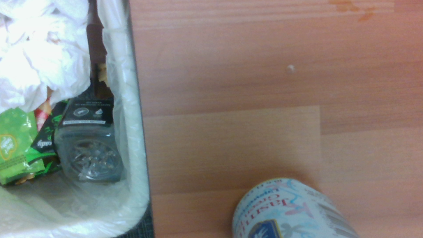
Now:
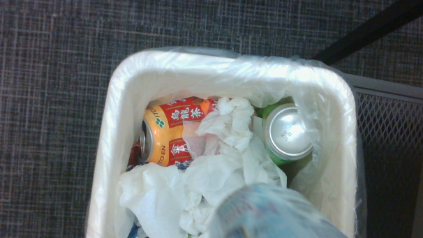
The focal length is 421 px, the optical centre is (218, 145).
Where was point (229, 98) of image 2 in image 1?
out of view
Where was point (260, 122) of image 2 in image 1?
out of view
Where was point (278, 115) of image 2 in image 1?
out of view
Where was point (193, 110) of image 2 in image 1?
out of view
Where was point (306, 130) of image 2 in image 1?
out of view
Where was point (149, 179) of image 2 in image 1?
out of view
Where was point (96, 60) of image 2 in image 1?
out of view
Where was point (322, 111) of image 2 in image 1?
out of view
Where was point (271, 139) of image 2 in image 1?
out of view
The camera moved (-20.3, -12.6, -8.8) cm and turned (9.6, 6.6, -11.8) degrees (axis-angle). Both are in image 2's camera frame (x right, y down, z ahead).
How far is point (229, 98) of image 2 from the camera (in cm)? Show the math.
Same point in image 1: out of view, so can't triangulate
Depth by eye ≈ 46.3 cm
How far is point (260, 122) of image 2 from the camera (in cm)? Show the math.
Same point in image 1: out of view, so can't triangulate
Depth by eye ≈ 45.7 cm
